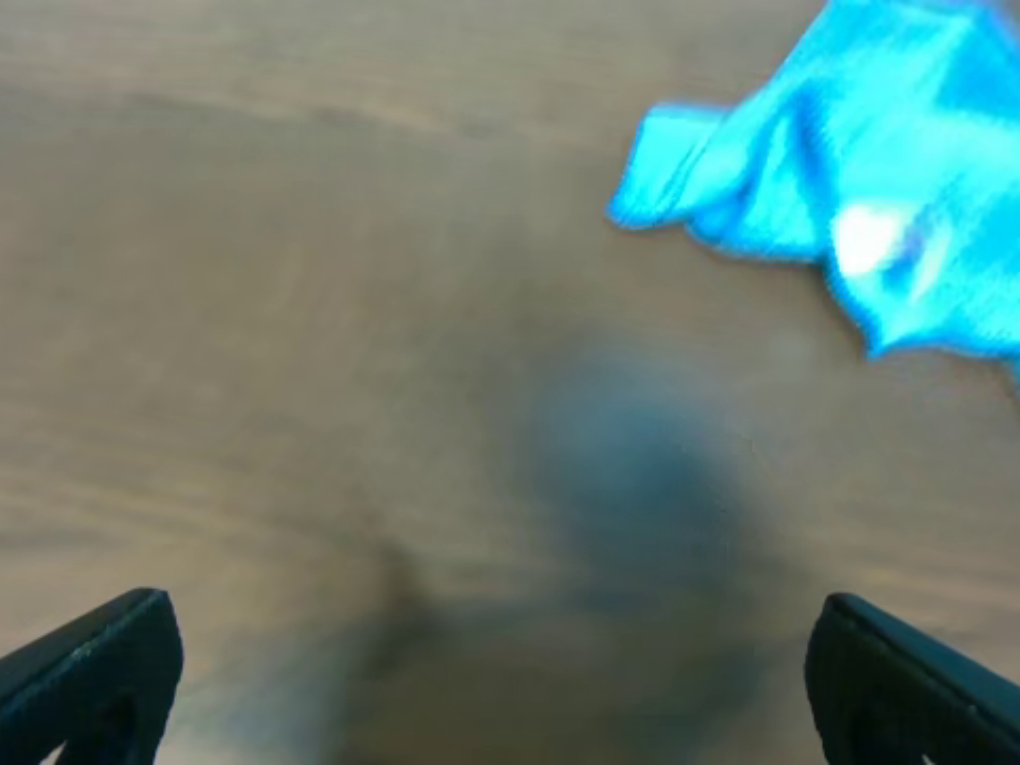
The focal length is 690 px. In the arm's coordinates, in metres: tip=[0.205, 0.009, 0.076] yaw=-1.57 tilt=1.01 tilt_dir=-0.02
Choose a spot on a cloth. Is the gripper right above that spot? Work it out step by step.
Cloth: pixel (919, 168)
Spot straight below the gripper: (470, 709)
Offset right in the picture ~ 0.139 m
Offset up in the picture ~ 0.154 m
Picture right, in the arm's axes = (cos(yaw), sin(yaw)) = (cos(-1.57), sin(-1.57)) = (0.001, -1.000)
Picture up, in the arm's axes = (-sin(yaw), cos(yaw)) = (1.000, 0.001)
Move = offset right * picture right + offset up * picture up = 0.139 * (0.001, -1.000) + 0.154 * (1.000, 0.001) = (0.154, -0.139) m
Goal = tip + move = (0.205, 0.009) + (0.154, -0.139) = (0.359, -0.130) m
Distance to move = sqrt(0.154**2 + (-0.139)**2) = 0.207 m
Lined up (within 0.02 m)? 0.207 >= 0.02, so no
